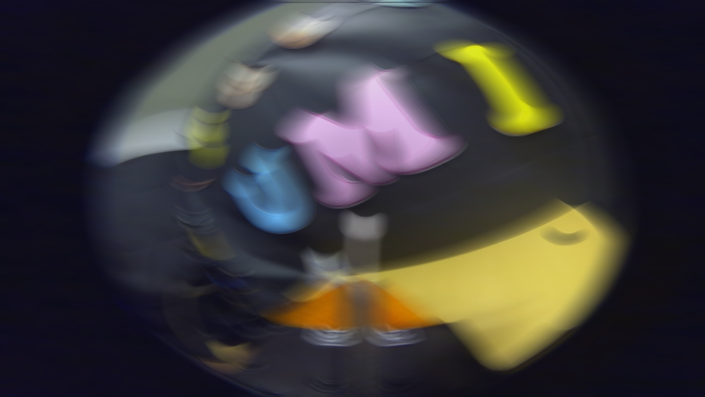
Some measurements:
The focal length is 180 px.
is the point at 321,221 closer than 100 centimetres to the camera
Yep.
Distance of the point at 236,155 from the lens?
Roughly 58.4 centimetres.
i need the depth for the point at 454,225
Roughly 40.3 centimetres.
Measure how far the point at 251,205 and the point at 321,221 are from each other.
Around 32.8 centimetres.
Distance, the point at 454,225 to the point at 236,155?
Straight line: 81.5 centimetres.
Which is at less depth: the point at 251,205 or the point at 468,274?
The point at 468,274, by the look of it.
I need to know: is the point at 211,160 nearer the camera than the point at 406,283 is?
Nope.
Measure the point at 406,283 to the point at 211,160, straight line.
They're about 104.1 centimetres apart.
